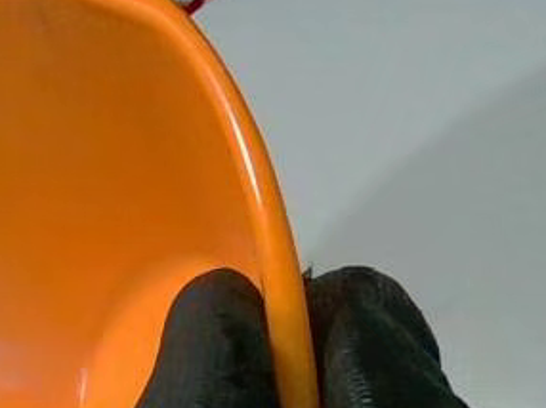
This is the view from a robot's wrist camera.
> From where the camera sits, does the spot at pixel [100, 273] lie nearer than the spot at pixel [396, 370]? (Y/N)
N
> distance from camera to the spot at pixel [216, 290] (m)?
0.080 metres
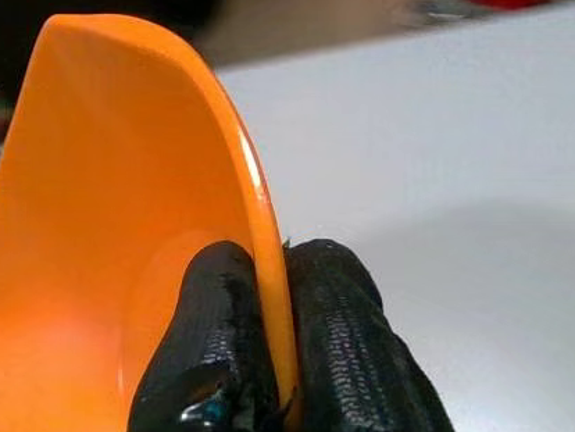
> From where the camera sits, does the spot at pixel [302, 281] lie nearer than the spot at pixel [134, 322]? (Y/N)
Y
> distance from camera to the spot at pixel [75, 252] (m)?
0.190 metres
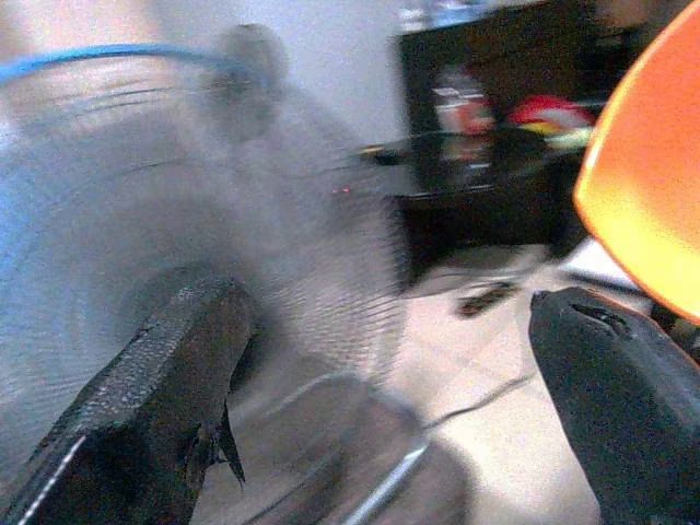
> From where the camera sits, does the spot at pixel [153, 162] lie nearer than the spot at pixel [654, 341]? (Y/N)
N
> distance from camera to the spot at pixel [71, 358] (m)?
0.241 metres
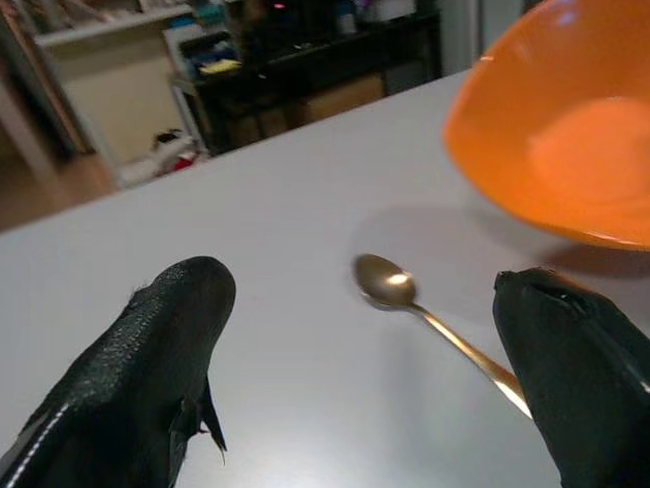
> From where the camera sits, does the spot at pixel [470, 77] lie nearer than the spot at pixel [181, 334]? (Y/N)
N
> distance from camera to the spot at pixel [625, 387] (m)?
0.062 metres
